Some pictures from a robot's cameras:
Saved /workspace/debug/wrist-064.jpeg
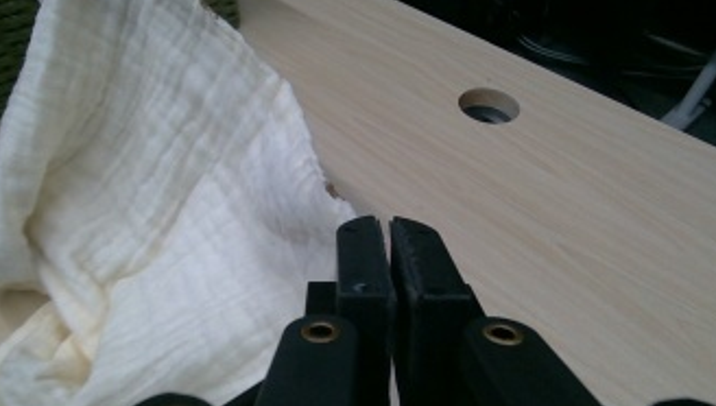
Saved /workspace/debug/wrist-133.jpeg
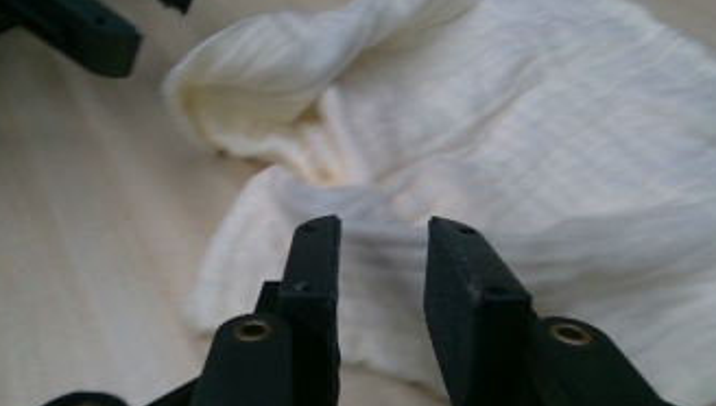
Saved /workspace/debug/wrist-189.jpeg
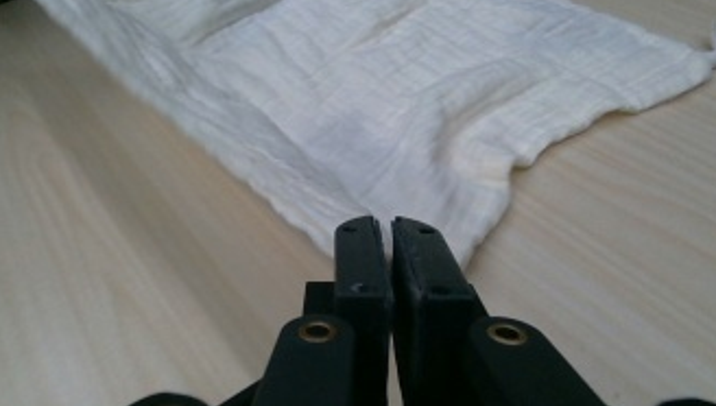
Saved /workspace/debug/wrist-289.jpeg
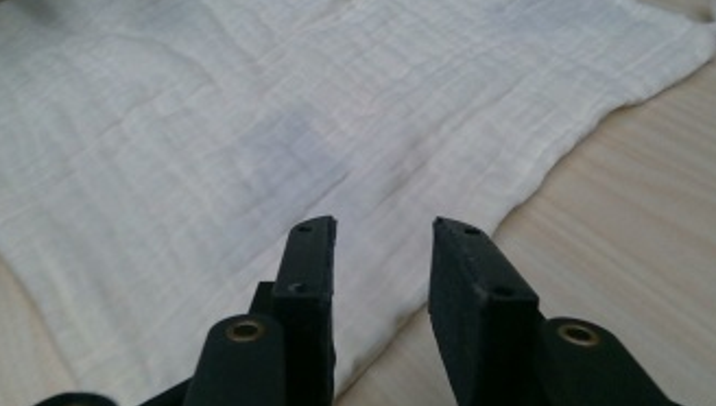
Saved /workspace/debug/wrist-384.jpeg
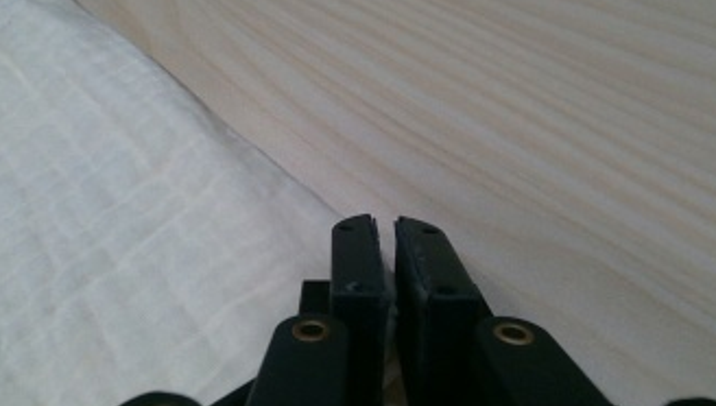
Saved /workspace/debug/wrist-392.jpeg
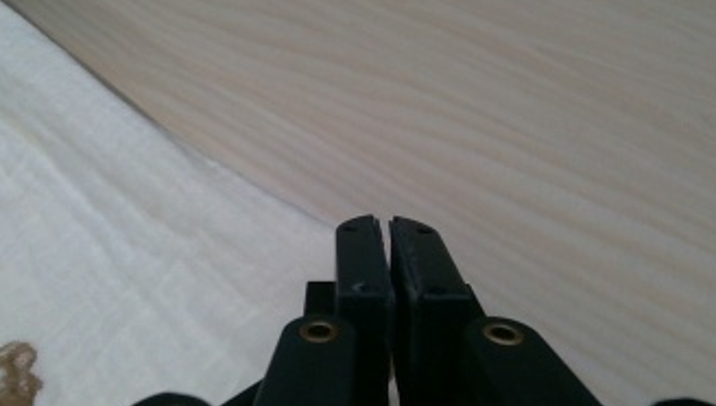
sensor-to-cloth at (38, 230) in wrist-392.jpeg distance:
16 centimetres
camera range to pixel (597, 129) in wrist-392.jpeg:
20 centimetres
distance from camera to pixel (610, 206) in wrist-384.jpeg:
13 centimetres
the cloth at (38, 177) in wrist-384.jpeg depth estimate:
13 centimetres
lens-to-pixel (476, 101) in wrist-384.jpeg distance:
15 centimetres
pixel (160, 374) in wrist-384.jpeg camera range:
10 centimetres
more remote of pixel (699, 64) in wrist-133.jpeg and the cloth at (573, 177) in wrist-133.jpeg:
pixel (699, 64) in wrist-133.jpeg
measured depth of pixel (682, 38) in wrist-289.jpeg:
23 centimetres
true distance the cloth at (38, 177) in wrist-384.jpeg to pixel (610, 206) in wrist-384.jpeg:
16 centimetres
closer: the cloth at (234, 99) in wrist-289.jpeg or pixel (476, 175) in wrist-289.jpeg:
pixel (476, 175) in wrist-289.jpeg
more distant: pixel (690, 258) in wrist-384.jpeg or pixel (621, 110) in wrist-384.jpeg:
pixel (621, 110) in wrist-384.jpeg
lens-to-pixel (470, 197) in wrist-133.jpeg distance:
18 centimetres
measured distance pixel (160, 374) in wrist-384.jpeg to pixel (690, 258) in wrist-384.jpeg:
13 centimetres
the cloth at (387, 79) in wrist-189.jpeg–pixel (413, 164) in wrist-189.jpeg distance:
7 centimetres
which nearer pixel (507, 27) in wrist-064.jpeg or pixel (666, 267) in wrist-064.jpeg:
pixel (666, 267) in wrist-064.jpeg
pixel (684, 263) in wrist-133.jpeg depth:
16 centimetres
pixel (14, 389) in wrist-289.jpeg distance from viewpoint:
14 centimetres
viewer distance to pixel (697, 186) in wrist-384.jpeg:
13 centimetres
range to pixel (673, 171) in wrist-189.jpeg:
22 centimetres
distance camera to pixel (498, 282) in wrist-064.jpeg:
28 centimetres
